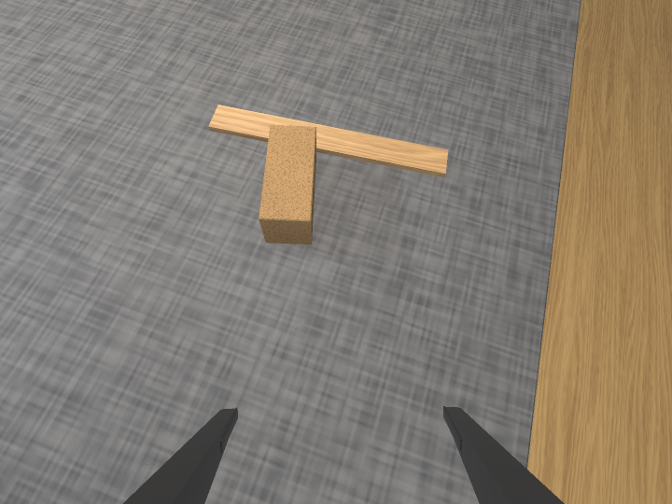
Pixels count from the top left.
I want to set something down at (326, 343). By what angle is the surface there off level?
About 0°.
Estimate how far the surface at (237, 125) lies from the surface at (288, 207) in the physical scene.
About 128 mm.
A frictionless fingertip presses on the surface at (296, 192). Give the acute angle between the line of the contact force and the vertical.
About 0°.
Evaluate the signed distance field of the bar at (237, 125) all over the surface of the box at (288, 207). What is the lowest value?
About 7 mm.
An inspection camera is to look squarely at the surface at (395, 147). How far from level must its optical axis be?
About 90°.
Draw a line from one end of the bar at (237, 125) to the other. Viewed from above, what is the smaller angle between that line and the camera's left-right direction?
About 12°.
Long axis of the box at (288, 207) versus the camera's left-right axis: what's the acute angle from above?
About 89°.
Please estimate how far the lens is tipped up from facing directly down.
About 24°.
